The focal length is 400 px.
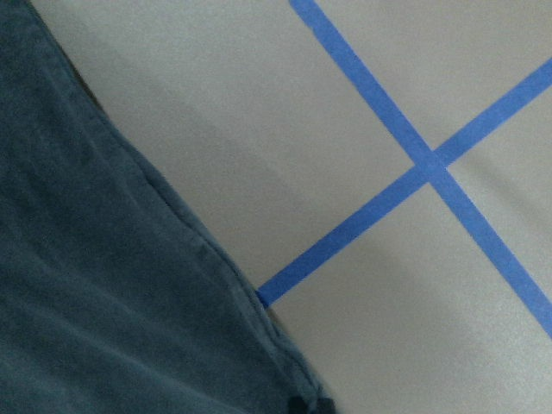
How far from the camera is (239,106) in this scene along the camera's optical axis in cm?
19.2

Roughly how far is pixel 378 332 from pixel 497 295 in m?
0.06

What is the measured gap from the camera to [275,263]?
0.630 ft

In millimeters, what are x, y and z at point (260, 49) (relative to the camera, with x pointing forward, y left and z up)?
(191, 8, 75)

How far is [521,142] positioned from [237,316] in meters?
0.15

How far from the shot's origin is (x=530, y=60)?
0.614 ft

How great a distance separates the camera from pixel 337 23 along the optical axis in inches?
7.48

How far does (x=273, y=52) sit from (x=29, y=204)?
13.5 cm

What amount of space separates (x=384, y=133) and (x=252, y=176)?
66 mm

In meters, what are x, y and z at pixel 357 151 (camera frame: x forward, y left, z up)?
(0.190, -0.038, 0.026)

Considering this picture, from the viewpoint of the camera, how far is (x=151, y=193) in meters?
0.18

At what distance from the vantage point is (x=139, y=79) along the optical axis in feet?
0.64

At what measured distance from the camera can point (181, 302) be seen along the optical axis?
18.0 centimetres

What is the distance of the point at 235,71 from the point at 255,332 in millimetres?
123

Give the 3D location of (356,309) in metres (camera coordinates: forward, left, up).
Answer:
(0.191, -0.038, -0.050)

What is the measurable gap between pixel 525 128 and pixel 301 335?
0.474 feet

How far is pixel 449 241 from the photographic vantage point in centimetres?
18.9

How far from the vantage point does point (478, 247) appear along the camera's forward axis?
0.19 m
